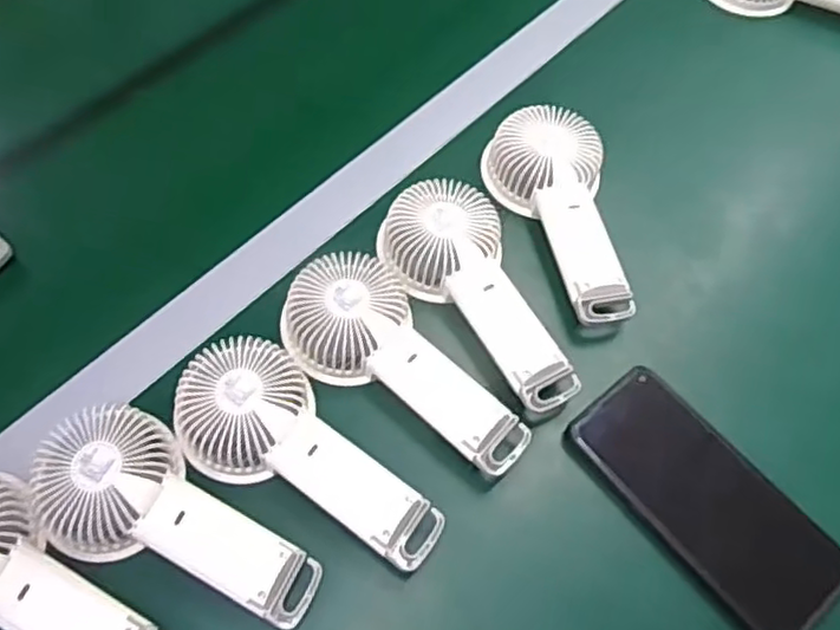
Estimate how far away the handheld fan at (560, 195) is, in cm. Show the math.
Edges: (536, 105), (582, 327)
Actual span ≈ 16.4 cm
Apparent span = √((582 - 536)² + (327 - 105)²) = 227 px
Focal length ≈ 730 px
Distance = focal length × actual span / apparent span = 730 × 16.4 / 227 = 52.7 cm
